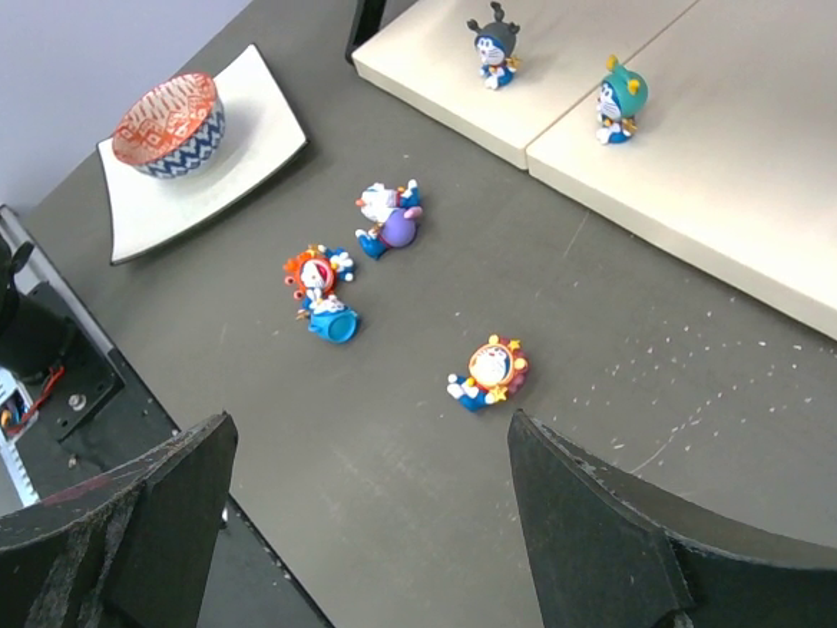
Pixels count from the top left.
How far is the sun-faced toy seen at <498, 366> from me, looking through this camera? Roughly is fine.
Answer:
The camera is 32 cm from the sun-faced toy seen at <498, 366>.
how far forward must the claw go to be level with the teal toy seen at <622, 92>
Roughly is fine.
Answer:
25 cm forward.
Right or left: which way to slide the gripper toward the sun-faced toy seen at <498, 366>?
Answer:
The answer is right.
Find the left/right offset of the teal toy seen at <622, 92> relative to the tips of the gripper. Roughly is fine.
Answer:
That's 15 cm to the right.
